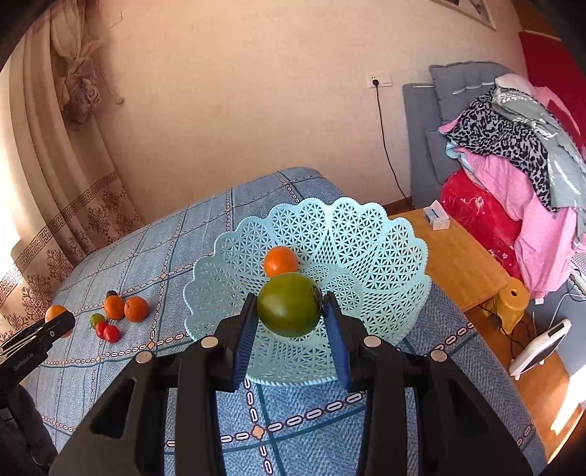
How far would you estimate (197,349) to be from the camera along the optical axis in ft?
0.235

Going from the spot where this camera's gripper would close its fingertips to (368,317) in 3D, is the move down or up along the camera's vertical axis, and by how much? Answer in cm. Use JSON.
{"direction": "down", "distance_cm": 3.0}

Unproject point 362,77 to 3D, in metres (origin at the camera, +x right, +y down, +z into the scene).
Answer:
(0.403, -0.917, 0.968)

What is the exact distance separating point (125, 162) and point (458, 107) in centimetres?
193.3

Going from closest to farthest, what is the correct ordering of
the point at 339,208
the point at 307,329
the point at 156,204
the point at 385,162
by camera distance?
1. the point at 307,329
2. the point at 339,208
3. the point at 156,204
4. the point at 385,162

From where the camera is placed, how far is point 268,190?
0.456 m

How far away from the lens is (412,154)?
123.6 cm

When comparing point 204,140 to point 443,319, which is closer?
point 443,319

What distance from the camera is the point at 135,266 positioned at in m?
0.370

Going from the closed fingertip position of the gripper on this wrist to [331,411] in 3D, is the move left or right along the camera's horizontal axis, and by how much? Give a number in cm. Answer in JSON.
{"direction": "right", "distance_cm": 2.9}

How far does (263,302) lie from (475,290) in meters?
0.830

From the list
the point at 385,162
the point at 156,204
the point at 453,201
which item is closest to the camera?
the point at 453,201

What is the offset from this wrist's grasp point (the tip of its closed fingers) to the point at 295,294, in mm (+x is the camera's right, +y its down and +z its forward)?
(1, -11, -21)

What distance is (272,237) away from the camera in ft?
0.903

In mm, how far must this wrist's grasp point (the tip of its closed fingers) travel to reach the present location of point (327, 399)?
86

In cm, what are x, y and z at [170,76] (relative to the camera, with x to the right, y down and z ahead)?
(-58.9, -81.3, 76.6)

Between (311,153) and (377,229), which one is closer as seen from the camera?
(377,229)

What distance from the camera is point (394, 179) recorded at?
4.501ft

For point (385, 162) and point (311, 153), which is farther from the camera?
point (385, 162)

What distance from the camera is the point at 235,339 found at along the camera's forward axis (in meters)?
0.082

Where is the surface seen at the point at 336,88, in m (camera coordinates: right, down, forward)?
(0.243, -0.822, 0.988)

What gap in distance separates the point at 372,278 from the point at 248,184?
0.403 metres

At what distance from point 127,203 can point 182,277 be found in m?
1.033

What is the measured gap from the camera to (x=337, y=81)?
96.7cm

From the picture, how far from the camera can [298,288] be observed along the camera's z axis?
0.360 ft

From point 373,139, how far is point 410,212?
1.680 ft

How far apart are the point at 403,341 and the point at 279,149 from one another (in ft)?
3.712
